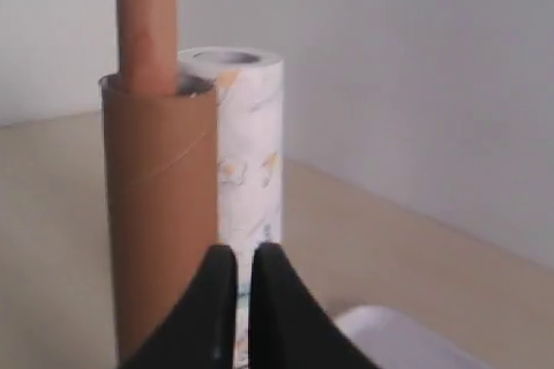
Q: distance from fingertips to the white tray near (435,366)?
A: approx 40.7 cm
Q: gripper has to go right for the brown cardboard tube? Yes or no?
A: No.
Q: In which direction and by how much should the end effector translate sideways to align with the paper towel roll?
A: Around 0.4 cm right.
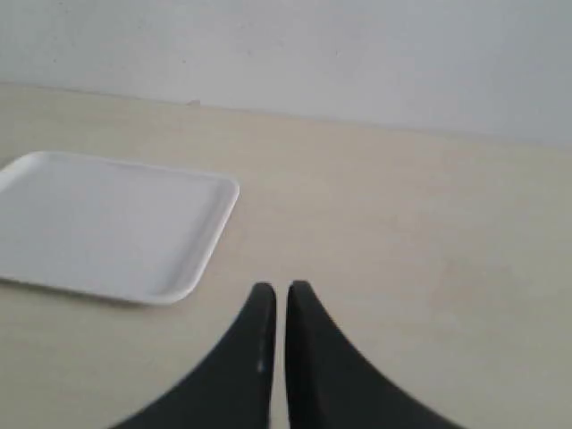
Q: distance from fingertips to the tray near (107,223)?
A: approx 36.5 cm
